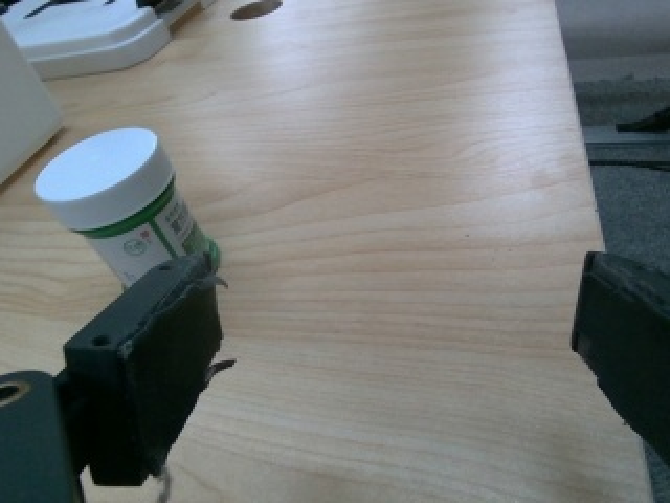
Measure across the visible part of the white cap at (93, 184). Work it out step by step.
True size ≈ 3.6 cm
Opposite edges: (50, 206), (162, 150)
Apparent size = √((162 - 50)² + (206 - 150)²) = 125 px
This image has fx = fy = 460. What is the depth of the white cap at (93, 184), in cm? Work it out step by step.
Depth = focal length × true size / apparent size = 460 × 3.6 / 125 = 13.2 cm
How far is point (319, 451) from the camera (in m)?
0.119
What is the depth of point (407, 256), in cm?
16.2
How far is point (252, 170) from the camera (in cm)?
22.1
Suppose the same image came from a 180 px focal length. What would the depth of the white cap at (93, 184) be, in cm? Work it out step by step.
Depth = focal length × true size / apparent size = 180 × 3.6 / 125 = 5.2 cm
